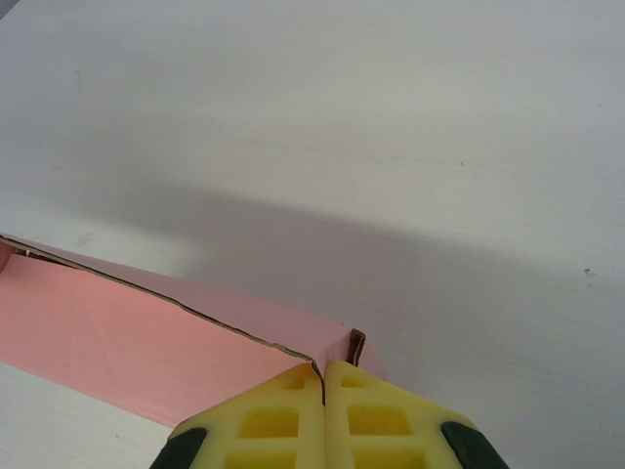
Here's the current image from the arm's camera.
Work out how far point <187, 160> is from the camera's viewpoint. Approximately 12.1 in.
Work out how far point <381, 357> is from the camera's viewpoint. Approximately 8.0 in.
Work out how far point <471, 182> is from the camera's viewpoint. Approximately 9.4 in.
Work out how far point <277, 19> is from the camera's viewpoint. Approximately 14.6 in.
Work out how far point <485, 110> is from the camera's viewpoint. Approximately 10.3 in.
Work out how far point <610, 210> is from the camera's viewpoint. Approximately 8.3 in.
